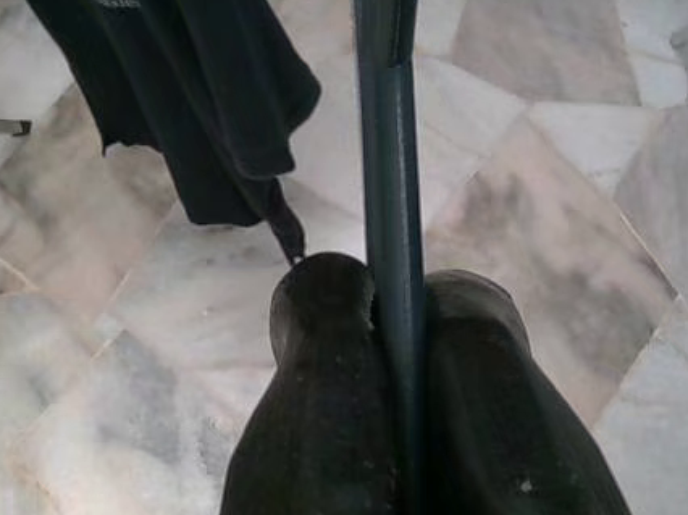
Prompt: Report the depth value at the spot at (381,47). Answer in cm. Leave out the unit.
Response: 7.8

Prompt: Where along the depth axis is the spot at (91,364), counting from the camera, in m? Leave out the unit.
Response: 0.864

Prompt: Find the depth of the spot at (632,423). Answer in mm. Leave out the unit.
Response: 759

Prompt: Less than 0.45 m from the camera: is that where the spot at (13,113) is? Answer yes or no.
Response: no

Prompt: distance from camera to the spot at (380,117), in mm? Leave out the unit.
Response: 81

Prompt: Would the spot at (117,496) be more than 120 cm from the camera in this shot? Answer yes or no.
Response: no

